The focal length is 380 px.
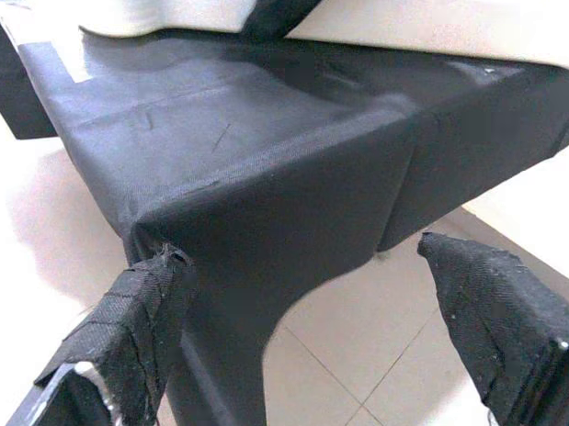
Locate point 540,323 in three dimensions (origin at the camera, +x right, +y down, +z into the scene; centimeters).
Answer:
(4.3, 1.9, 6.2)

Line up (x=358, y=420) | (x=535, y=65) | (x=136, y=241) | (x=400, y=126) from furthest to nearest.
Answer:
(x=358, y=420), (x=535, y=65), (x=400, y=126), (x=136, y=241)

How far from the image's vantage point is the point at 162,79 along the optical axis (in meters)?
0.246

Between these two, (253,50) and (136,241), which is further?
(253,50)

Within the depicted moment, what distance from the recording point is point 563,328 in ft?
0.197

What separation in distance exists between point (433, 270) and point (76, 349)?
0.084 meters

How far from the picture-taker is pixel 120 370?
0.064 metres

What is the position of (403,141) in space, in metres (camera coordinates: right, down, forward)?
(0.075, -0.045, 0.237)

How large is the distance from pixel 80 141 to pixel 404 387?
85.4cm

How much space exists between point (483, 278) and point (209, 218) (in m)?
0.116

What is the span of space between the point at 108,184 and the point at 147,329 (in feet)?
0.371

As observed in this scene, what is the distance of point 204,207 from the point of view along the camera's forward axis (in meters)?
0.163

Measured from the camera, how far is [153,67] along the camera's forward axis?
257 mm

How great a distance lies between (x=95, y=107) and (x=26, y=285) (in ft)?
2.504

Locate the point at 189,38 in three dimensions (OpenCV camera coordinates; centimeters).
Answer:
(-7.4, -13.7, 29.1)

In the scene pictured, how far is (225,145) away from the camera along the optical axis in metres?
0.197

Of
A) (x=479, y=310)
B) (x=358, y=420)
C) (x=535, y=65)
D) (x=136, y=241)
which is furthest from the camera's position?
(x=358, y=420)

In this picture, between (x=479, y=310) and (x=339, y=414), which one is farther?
(x=339, y=414)

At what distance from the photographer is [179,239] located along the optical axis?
158mm

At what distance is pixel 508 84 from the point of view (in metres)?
0.289

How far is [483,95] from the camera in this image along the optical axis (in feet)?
0.901

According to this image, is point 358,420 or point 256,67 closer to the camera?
point 256,67

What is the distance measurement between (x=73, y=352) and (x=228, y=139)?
154 millimetres
